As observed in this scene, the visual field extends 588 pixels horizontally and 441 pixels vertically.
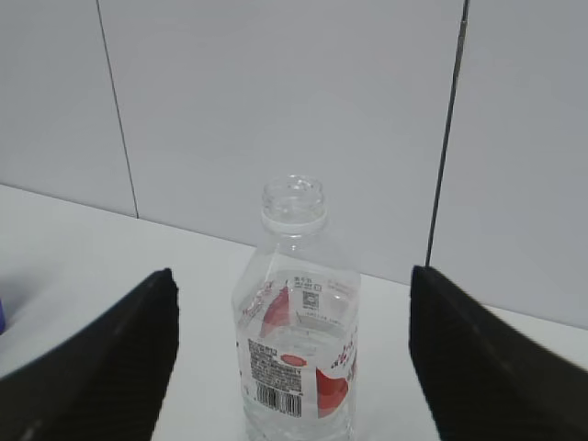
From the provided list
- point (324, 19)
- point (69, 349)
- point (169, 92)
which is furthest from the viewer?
point (169, 92)

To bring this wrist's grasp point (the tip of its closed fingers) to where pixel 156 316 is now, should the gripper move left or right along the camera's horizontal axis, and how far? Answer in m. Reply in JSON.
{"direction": "left", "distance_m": 0.031}

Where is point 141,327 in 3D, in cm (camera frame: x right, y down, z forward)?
(-3.2, 2.6, 9.5)

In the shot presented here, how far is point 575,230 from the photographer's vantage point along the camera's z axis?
409 mm

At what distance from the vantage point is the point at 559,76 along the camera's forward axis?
361 mm

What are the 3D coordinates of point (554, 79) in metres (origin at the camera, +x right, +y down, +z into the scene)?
(0.206, -0.099, 0.363)

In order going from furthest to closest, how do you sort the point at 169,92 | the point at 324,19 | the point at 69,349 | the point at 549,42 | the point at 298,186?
1. the point at 169,92
2. the point at 324,19
3. the point at 549,42
4. the point at 298,186
5. the point at 69,349

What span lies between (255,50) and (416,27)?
0.161 metres

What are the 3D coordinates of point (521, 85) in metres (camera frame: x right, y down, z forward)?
(0.186, -0.097, 0.375)

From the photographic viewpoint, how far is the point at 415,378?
39.8cm

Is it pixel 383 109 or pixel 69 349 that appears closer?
pixel 69 349

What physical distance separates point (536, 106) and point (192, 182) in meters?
0.392

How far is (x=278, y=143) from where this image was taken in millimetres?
498

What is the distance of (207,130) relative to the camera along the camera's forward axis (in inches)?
20.94

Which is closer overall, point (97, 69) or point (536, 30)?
point (536, 30)

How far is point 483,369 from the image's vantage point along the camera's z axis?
78 millimetres

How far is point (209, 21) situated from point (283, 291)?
0.347 meters

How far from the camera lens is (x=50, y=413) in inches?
2.45

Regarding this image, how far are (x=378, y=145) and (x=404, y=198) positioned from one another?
62 millimetres

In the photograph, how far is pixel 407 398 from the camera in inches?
14.97

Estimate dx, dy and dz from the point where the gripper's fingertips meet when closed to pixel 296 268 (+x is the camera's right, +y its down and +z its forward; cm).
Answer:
(0.1, 0.7, 10.2)

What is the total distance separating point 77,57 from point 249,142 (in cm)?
25.0

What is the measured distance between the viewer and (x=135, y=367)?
0.304ft

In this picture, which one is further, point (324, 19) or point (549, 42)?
point (324, 19)

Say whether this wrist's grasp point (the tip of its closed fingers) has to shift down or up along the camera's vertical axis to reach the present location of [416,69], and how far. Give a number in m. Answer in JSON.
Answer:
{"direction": "up", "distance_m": 0.145}

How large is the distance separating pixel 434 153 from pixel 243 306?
275 mm

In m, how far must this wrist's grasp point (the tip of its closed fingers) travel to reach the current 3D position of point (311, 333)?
0.108
